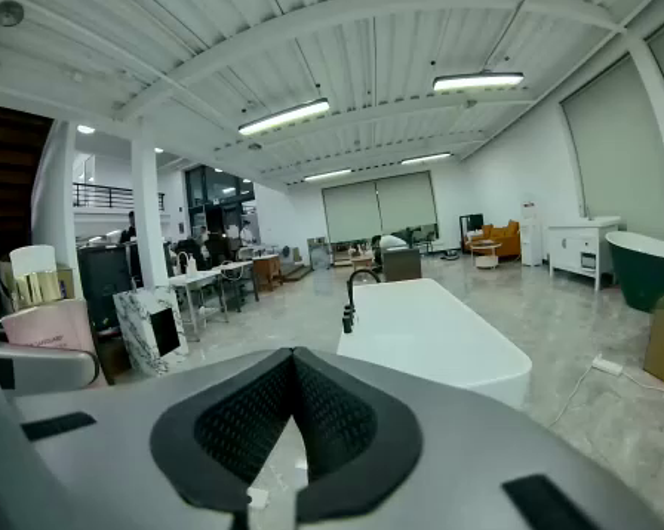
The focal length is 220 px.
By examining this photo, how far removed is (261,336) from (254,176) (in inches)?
154.09

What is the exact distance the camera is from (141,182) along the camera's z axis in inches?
78.77

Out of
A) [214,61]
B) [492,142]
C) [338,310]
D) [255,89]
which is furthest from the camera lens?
[492,142]

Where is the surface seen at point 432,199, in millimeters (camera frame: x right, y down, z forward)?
(2676, -1691, 5634)

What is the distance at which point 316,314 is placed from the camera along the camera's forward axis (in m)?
3.163

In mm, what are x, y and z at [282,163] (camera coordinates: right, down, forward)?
(-1171, -2480, 5015)

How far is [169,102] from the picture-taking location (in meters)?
1.828

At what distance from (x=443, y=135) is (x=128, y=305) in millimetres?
6476

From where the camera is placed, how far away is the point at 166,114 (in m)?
2.015

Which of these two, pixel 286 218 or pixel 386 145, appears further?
pixel 286 218

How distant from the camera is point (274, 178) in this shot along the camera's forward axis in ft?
17.028

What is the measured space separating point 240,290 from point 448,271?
13.807 ft

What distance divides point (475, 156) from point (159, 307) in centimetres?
736.1

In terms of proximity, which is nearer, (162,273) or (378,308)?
(378,308)

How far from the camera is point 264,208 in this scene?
19.798 feet

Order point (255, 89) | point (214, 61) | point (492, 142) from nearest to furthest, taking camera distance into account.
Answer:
1. point (214, 61)
2. point (255, 89)
3. point (492, 142)

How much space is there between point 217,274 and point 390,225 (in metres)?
4.509

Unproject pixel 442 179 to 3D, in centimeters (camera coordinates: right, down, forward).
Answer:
(302.3, -222.2, 559.2)

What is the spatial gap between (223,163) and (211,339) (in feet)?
10.821

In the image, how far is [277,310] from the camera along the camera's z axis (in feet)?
11.518

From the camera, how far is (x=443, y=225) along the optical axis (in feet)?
18.870

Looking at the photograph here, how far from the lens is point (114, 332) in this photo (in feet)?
5.714

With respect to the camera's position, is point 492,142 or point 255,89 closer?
point 255,89
